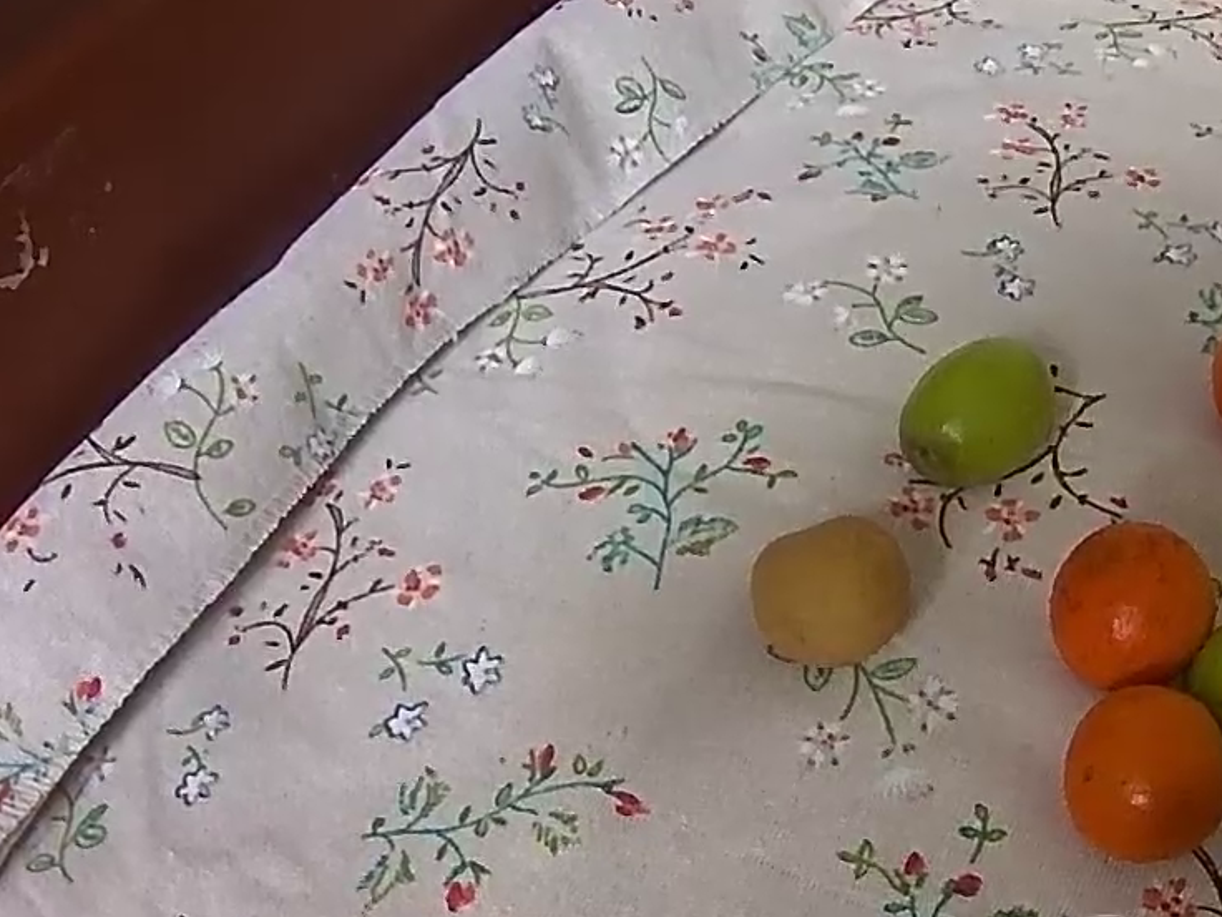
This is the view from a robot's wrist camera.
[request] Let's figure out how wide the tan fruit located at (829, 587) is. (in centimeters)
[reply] approximately 3.1cm
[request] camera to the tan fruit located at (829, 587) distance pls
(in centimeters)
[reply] approximately 22.4cm
